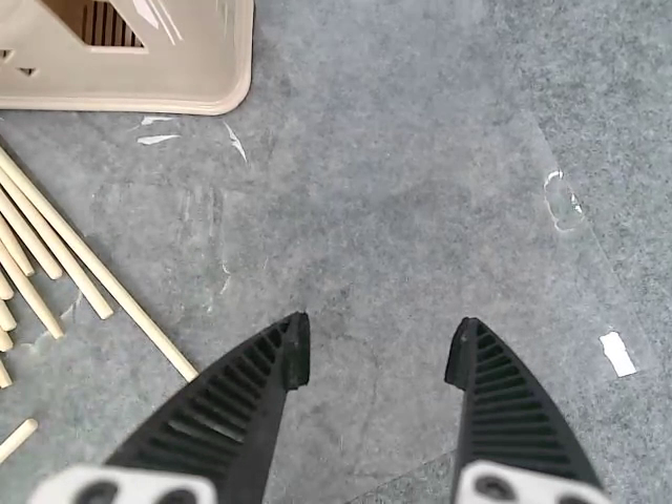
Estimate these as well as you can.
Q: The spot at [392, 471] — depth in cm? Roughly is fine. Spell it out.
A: twenty-two centimetres
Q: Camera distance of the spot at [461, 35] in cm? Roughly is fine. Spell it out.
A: twenty-four centimetres
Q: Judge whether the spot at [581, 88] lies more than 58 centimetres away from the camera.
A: no
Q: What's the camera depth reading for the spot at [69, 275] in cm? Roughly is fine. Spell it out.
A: twenty-two centimetres
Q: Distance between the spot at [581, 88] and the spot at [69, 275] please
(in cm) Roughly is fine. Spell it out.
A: twenty-six centimetres
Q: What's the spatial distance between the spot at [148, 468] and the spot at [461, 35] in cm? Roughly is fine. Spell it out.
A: twenty-three centimetres
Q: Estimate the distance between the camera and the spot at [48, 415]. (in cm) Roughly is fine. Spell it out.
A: twenty-two centimetres
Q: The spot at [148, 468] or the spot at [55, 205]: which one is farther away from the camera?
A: the spot at [55, 205]
